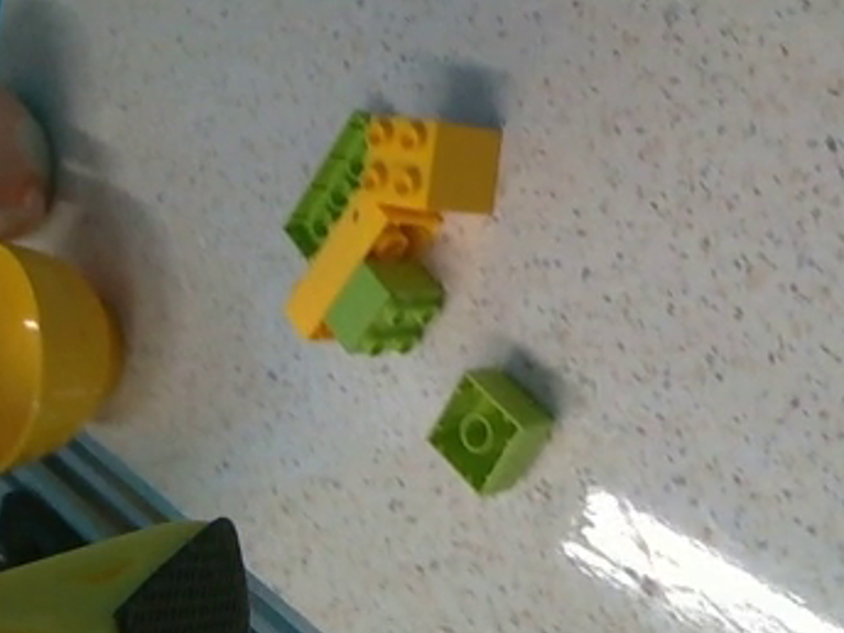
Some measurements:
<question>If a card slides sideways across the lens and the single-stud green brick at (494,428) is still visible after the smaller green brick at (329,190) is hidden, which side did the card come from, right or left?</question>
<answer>Left</answer>
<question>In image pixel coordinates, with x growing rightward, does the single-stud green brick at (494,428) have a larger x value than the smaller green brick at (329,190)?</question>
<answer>Yes</answer>
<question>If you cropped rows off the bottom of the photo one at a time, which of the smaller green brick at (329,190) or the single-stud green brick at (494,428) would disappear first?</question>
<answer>The single-stud green brick</answer>
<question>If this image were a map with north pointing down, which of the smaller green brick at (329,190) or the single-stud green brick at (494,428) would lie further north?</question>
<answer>The single-stud green brick</answer>
